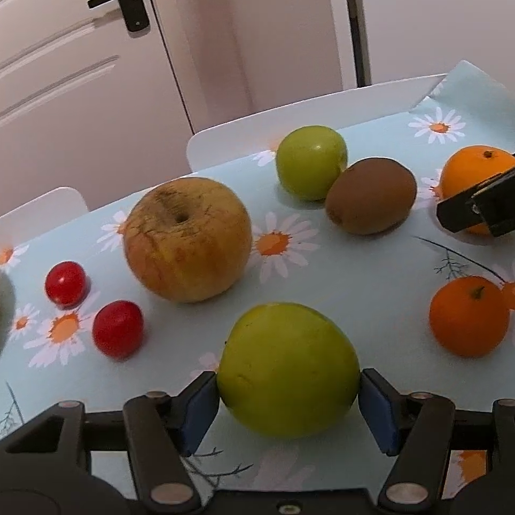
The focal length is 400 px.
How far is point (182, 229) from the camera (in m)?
0.197
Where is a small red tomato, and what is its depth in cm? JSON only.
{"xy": [116, 330], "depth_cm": 20.2}
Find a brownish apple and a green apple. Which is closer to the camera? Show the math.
Brownish apple: at (187, 234), depth ≈ 19.6 cm
Green apple: at (288, 368), depth ≈ 13.3 cm
Comparison: 13.3 < 19.6
Closer to the camera: green apple
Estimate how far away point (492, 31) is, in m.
0.389
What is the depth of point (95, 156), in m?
1.113
